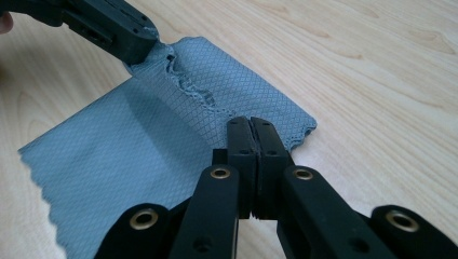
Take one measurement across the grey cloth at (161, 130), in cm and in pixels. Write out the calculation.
Real size ≈ 14.4 cm
Edges: (43, 195), (260, 76)
Apparent size = √((260 − 43)² + (195 − 76)²) = 247 px
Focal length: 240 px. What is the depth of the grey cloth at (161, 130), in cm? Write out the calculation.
Distance from the camera = focal length × real size ÷ apparent size = 240 × 14.4 ÷ 247 = 14.0 cm
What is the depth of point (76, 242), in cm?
12.1
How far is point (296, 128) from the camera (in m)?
0.13
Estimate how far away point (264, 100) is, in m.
0.13
